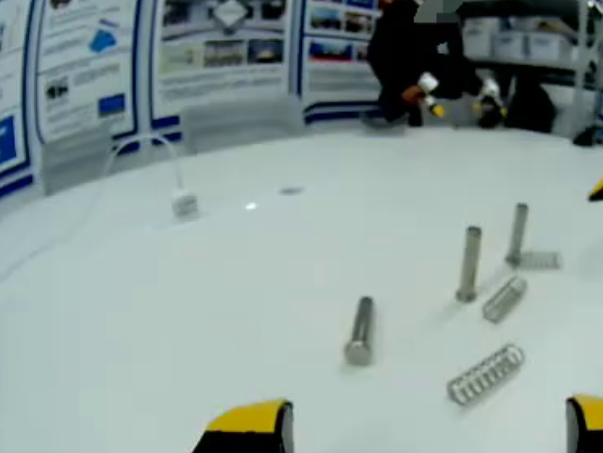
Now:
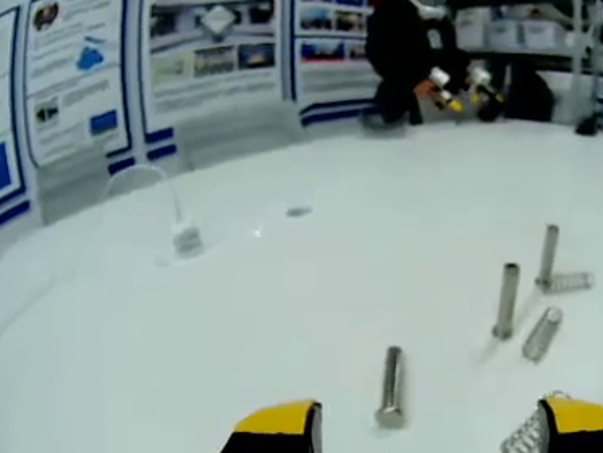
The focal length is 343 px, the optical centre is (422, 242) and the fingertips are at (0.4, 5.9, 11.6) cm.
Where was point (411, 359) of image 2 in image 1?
[380, 307]
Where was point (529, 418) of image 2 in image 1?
[479, 364]
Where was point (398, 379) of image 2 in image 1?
[367, 320]
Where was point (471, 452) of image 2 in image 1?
[426, 393]
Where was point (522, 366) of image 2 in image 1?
[482, 325]
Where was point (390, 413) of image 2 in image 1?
[358, 347]
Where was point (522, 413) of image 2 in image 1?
[472, 360]
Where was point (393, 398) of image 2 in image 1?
[361, 335]
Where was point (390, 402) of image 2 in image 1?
[358, 337]
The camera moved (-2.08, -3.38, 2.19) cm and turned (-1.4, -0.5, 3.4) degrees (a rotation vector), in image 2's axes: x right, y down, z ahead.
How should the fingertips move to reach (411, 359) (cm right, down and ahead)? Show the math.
Same point in image 1: (380, 307)
Lens distortion: small
Without the rotation = (380, 307) rotated by (1.4, 0.5, -3.4) degrees = (387, 301)
Parallax in y = 301 - 359 = -58 px
Pixels from centre = 301 - 242 = 59 px
Depth = (focal length · move down - pixels from centre · move ahead) / parallax = (343 · (-3.38) - 59 · 2.19) / (-58) = (-1159.34 - 129.21) / (-58) = -1288.55 / (-58) = 22.2 cm
Right of the camera ≈ -0.8 cm
Down from the camera ≈ 7.9 cm
From the fingertips = (right, down, depth) - fingertips = (-0.8, 7.9, 22.2) - (0.4, 5.9, 11.6) = (-1.2, 2.0, 10.6) cm
Would closing now pinch that exact spot? no
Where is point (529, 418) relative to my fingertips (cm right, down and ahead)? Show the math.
Same point in image 1: (479, 364)
Lens distortion: too large to triangulate
Depth ≈ 17.5 cm
Right of the camera ≈ 6.2 cm
Down from the camera ≈ 10.3 cm
From the fingertips = (right, down, depth) - fingertips = (6.2, 10.3, 17.5) - (0.4, 5.9, 11.6) = (5.8, 4.4, 5.9) cm
Would closing now pinch that exact spot? no
